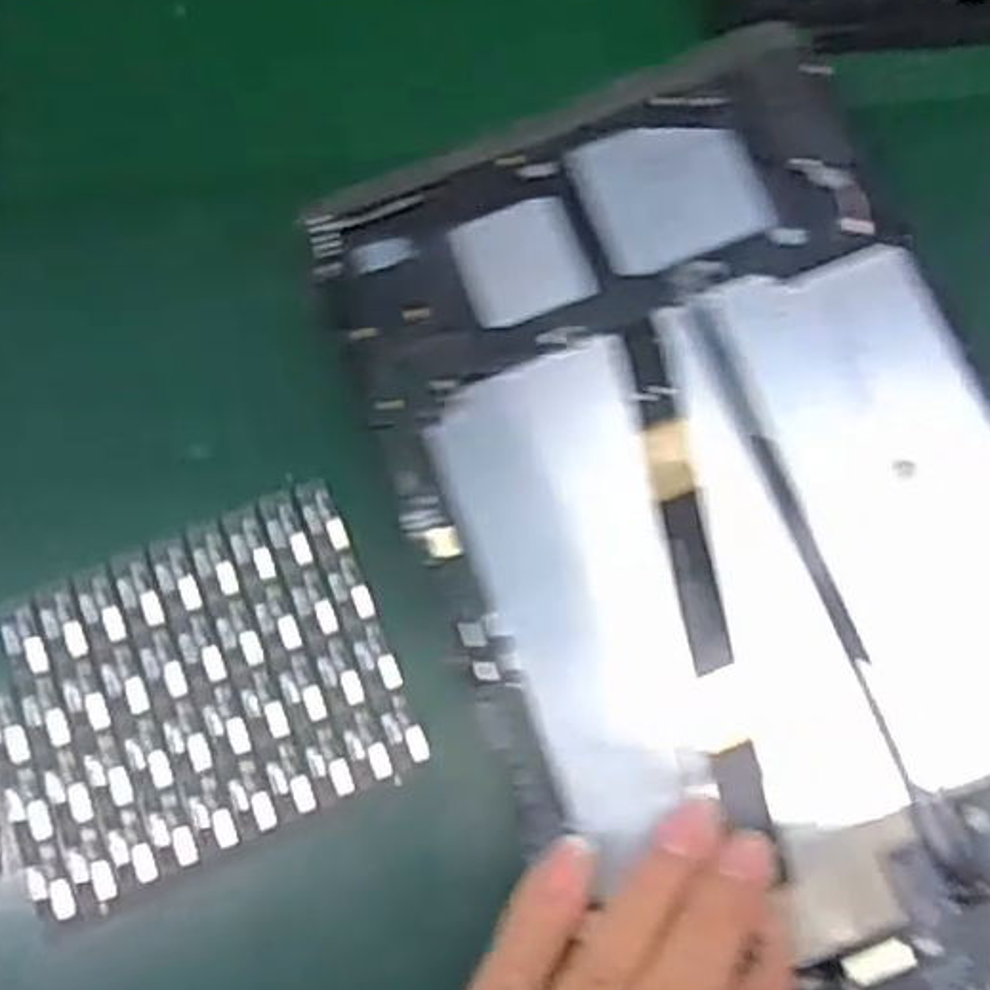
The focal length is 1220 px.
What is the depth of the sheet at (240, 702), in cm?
31.5
